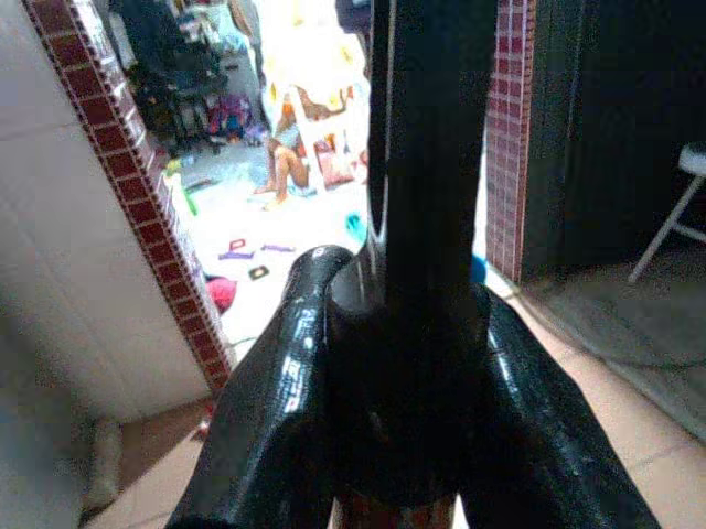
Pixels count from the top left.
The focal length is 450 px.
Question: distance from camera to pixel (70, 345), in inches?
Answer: Around 37.0 inches.

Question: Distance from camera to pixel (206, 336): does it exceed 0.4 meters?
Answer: Yes

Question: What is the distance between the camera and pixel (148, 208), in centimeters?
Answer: 86.2 centimeters.

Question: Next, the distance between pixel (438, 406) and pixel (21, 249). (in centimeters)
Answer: It's about 100.8 centimeters.

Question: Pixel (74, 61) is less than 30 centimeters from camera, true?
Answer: No

